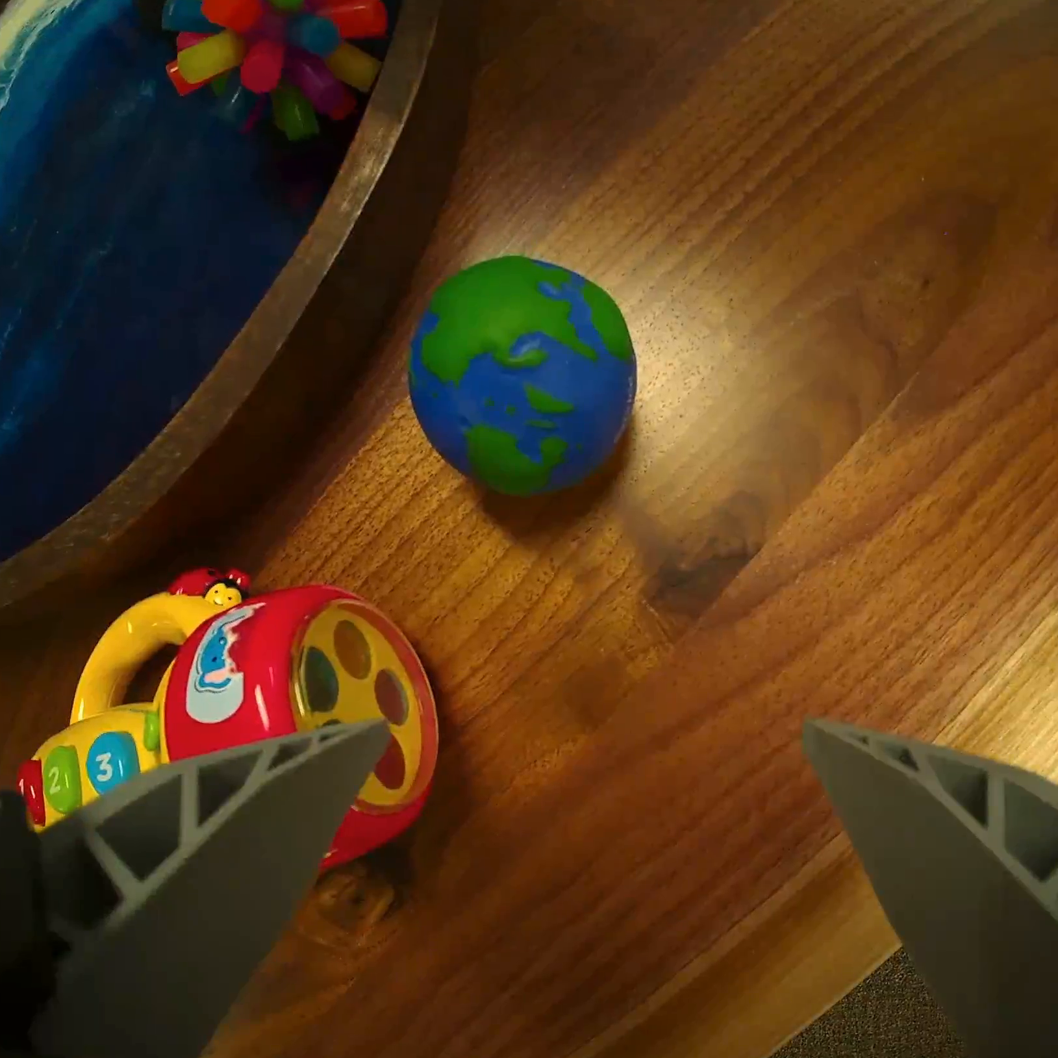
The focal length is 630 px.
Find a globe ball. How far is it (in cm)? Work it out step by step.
Position in the image: (523, 377)
Edge pixels: (474, 481), (567, 269)
Size in the image = √((567 − 474)² + (481 − 269)²) = 232 px
Actual size ≈ 5.9 cm
Distance from the camera = focal length × actual size / size in the image = 630 × 5.9 / 232 = 16.0 cm
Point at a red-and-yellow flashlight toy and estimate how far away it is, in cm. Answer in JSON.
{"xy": [265, 705], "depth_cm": 13.9}
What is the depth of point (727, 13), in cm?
20.8
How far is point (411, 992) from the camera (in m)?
0.21
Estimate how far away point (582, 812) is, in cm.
20.9
